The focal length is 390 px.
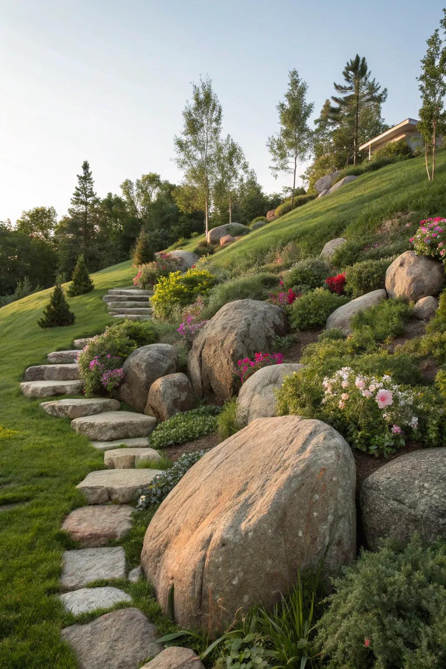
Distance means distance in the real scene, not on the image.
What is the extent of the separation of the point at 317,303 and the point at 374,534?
5588 mm

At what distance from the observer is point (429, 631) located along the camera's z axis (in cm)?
191

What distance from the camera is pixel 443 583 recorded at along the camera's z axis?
85.7 inches

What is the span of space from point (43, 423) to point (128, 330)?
322 cm

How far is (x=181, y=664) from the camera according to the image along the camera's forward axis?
227 centimetres

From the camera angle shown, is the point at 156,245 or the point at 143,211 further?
the point at 143,211

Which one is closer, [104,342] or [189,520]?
[189,520]

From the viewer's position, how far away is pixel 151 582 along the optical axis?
324 cm

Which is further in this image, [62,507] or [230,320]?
[230,320]

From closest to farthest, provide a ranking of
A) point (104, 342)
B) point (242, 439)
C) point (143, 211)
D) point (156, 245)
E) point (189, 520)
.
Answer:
point (189, 520)
point (242, 439)
point (104, 342)
point (156, 245)
point (143, 211)

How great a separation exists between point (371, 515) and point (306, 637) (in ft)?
3.13

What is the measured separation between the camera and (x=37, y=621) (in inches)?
110

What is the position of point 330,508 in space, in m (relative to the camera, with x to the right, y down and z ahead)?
(0.73, 1.18, 2.68)

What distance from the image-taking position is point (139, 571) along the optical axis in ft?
11.4

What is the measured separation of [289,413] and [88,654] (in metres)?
2.66

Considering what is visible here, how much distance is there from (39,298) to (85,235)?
21399mm

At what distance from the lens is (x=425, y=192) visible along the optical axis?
12.1m

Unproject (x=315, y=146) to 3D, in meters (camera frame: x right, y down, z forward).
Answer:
(7.08, -14.32, 29.94)

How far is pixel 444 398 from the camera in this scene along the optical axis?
11.7ft

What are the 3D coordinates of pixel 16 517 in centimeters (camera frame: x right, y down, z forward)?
(-220, 195, 419)

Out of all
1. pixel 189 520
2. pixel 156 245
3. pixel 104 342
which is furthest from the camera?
pixel 156 245

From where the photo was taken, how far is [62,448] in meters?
6.20

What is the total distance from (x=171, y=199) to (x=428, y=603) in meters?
52.2
